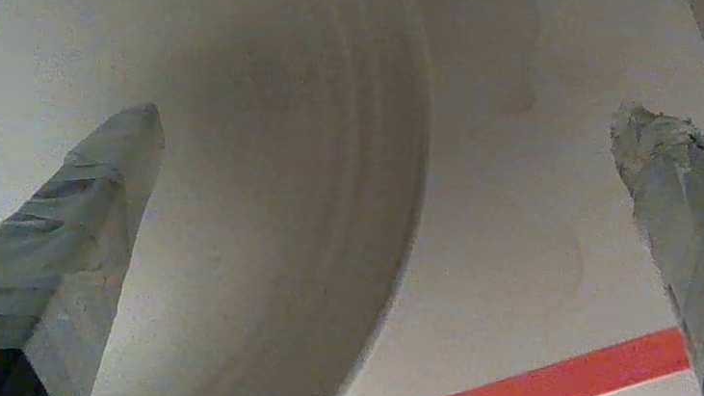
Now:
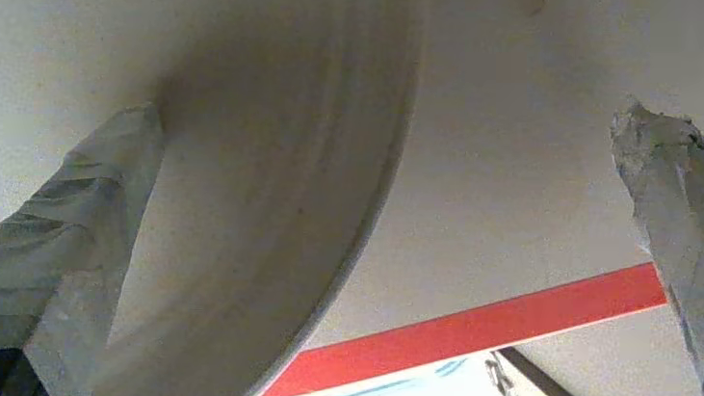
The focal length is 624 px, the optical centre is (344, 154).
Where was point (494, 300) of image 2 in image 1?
[508, 375]
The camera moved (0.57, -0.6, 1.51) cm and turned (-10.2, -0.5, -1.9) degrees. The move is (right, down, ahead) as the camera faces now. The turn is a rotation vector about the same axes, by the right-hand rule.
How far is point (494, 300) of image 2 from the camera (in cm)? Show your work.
In image 1: (508, 375)
Lens distortion: small
With the camera's turn undone = (508, 375) rotated by (10.2, 0.5, 1.9) degrees = (501, 262)
Shift in y = 262 - 300 = -38 px
Pixels from centre = 262 - 154 = 108 px
Depth = (focal length * move down - pixels from centre * move ahead) / shift = (624 * (-0.6) - 108 * 1.51) / (-38) = (-374.4 - 163.08) / (-38) = -537.48 / (-38) = 14.1 cm
